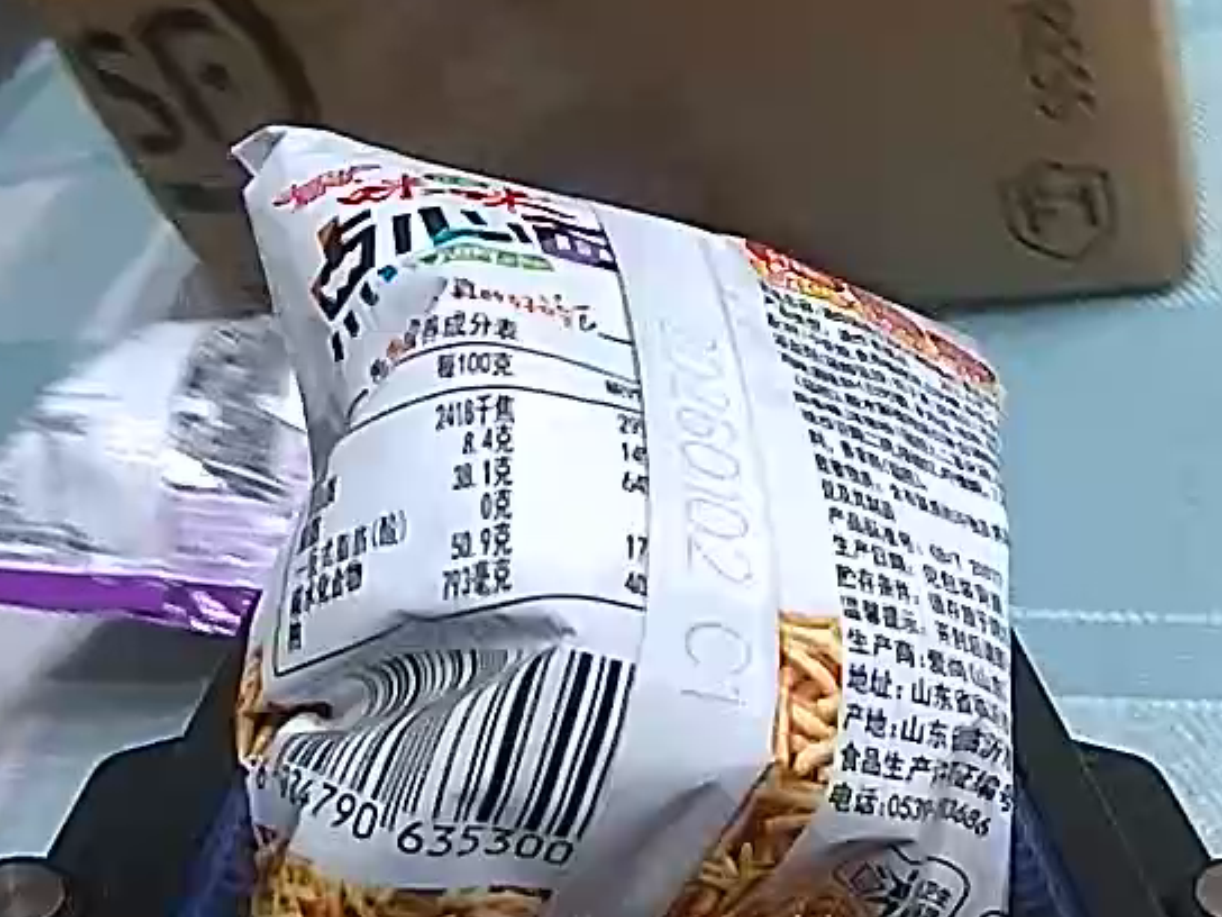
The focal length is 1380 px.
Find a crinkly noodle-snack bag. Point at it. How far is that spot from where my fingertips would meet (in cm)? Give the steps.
Where the fingertips would meet: pixel (633, 676), depth ≈ 12.9 cm
Crinkly noodle-snack bag: pixel (630, 607), depth ≈ 8.2 cm
Forward = object depth - fingertip depth = 8.2 - 12.9 = -4.7 cm
Right of the fingertips ≈ -0.1 cm
Down from the fingertips ≈ -1.8 cm
Straight-line distance = sqrt(forward^2 + right^2 + down^2) = sqrt((-4.7)^2 + (-0.1)^2 + (-1.8)^2) = 5.0 cm
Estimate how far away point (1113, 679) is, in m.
0.17
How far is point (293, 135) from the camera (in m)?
0.12
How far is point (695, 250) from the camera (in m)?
0.11
